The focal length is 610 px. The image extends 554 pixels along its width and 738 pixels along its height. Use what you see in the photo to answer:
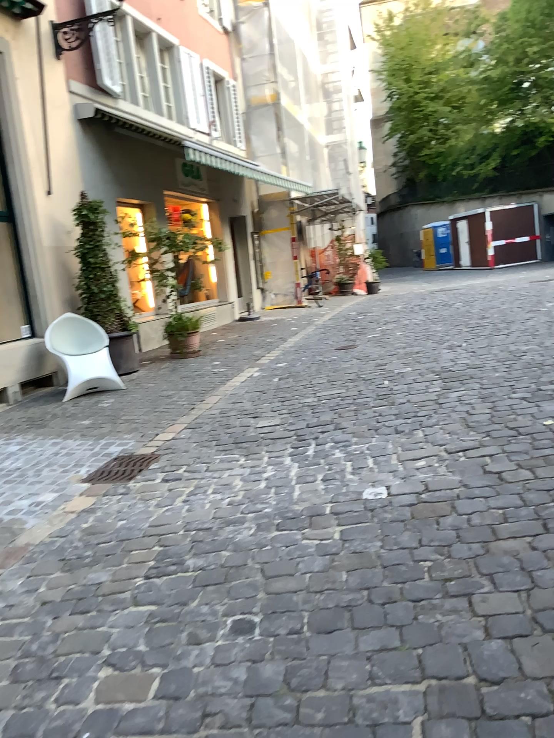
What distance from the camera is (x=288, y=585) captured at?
244 cm

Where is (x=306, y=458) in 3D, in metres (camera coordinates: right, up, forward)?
(0.19, -0.63, 3.93)

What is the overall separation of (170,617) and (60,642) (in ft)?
1.39

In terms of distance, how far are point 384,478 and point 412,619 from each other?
1.30 m

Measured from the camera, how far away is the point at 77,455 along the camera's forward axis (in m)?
4.61

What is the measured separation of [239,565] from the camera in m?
2.66

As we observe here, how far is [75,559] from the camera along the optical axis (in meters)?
3.03

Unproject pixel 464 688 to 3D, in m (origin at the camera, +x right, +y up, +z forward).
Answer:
(0.53, -0.93, 1.73)

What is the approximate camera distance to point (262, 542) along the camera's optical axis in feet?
9.30

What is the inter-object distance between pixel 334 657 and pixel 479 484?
136 centimetres

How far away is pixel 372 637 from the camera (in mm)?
2031

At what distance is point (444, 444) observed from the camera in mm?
3668

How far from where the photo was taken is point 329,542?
272 cm

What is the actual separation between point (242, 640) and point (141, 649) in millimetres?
374

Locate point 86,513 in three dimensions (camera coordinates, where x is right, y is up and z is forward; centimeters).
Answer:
(-111, -89, 358)

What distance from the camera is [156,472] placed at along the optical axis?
13.6 feet

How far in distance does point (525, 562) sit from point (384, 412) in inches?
92.1
